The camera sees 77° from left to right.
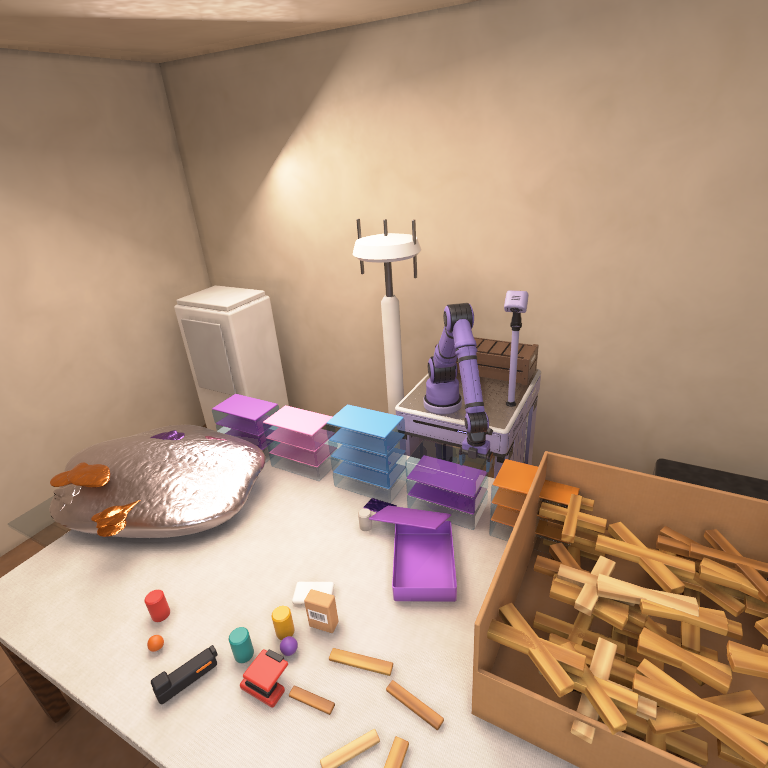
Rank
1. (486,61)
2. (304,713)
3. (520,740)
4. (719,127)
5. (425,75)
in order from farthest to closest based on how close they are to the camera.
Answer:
(425,75), (486,61), (719,127), (304,713), (520,740)

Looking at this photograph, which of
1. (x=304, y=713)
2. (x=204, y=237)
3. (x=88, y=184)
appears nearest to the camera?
(x=304, y=713)

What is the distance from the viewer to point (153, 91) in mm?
3331

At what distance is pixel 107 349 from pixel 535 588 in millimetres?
3117

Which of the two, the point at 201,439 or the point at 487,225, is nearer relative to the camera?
the point at 201,439

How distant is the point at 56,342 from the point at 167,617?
2190mm

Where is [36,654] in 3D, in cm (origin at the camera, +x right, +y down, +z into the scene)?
(-113.9, 88.7, 158.0)

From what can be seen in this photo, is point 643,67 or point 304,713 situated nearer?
point 304,713

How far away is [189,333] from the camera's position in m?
3.432

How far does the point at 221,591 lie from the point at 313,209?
243.8cm

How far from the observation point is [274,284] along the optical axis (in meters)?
3.699

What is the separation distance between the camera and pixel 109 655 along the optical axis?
1.561 meters

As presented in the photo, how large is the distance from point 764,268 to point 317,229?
251.1cm

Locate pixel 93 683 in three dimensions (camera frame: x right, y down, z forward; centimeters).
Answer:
(-89.2, 92.0, 148.1)

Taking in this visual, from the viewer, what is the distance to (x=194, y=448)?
7.323ft

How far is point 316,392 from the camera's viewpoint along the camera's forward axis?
3991 mm

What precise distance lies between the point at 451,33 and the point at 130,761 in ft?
11.702

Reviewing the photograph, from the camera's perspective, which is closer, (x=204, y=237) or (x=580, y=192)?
(x=580, y=192)

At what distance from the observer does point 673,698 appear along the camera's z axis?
114.6 cm

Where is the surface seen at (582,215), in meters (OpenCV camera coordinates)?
(1.023, -0.868, 2.485)

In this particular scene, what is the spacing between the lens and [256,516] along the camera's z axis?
210.0 centimetres

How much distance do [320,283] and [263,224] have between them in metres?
0.600

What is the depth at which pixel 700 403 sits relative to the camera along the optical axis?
260.4cm
